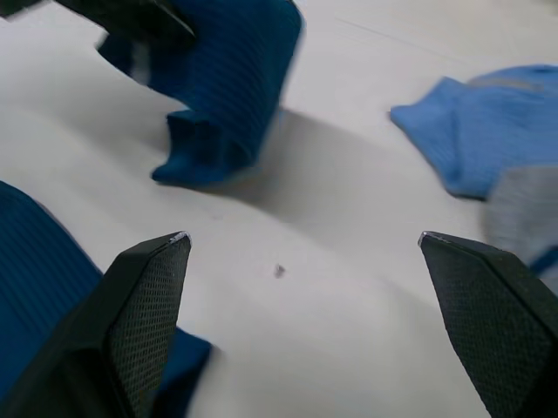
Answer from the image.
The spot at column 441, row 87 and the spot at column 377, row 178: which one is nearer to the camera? The spot at column 377, row 178.
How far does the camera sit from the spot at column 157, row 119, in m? ~0.23 m.
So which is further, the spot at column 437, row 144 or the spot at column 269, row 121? The spot at column 437, row 144.
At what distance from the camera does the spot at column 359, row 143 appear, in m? ~0.21 m.
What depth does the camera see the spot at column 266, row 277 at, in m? ~0.16 m.
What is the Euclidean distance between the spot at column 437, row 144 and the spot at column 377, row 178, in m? ~0.05 m.
